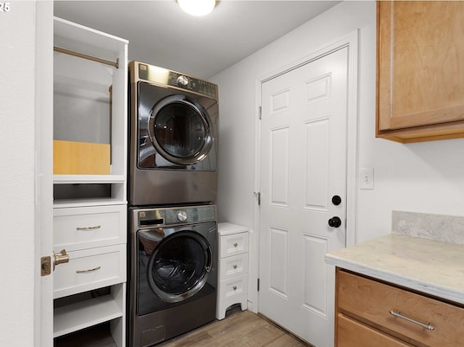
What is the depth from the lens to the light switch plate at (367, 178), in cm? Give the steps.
Opposite edges: (366, 167), (366, 189)
Actual span parallel to the image plane ≈ 13.9 cm
Span in the image = 189 − 167 = 22 px
Focal length ≈ 260 px
Distance = focal length × actual span ÷ span in the image = 260 × 13.9 ÷ 22 = 164.3 cm
